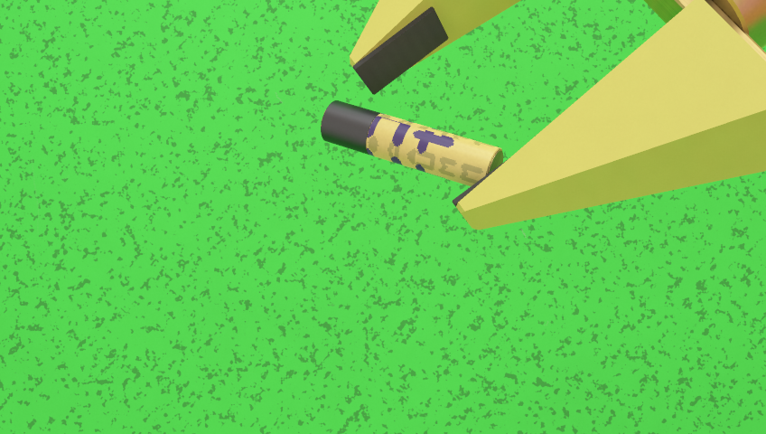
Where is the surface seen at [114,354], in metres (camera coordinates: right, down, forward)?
(-0.120, 0.062, 0.417)

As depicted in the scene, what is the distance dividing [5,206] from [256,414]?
14.9cm

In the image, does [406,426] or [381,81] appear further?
[406,426]

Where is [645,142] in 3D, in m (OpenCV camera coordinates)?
(0.054, -0.015, 0.190)

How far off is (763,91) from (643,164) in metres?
0.028

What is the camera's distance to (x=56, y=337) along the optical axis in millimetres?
417

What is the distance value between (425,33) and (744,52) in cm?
7.6

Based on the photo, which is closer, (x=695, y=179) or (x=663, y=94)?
(x=663, y=94)

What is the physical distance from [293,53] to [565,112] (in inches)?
10.01

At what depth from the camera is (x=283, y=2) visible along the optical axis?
437 millimetres

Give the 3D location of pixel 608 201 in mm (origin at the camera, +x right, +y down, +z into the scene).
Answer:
(52, -4, 216)

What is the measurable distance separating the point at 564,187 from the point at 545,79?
0.240 m

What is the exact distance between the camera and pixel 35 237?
423mm

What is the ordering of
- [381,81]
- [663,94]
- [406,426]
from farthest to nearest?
1. [406,426]
2. [381,81]
3. [663,94]

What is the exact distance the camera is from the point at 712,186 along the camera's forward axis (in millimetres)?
426

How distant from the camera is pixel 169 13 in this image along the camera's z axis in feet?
1.431

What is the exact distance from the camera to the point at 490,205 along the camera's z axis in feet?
0.672

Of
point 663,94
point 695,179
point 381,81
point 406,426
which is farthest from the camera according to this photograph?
point 406,426

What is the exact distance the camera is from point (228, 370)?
41.6cm

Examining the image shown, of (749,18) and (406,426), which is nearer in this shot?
(749,18)

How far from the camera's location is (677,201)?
0.426m

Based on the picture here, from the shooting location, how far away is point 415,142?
216 millimetres

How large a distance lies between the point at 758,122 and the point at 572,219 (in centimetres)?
23.9
